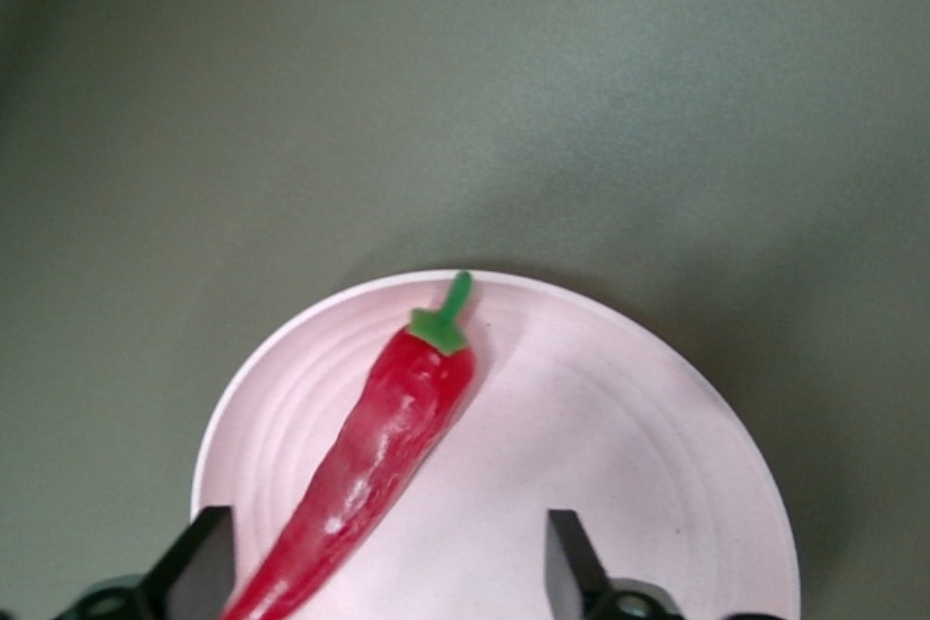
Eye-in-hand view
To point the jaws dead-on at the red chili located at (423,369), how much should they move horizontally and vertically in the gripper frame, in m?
0.01 m to the right, then 0.04 m up
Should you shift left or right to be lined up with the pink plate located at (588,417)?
right
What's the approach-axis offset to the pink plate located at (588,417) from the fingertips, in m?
0.04 m
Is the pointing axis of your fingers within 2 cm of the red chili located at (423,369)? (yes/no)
no
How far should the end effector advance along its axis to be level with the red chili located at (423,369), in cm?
2 cm
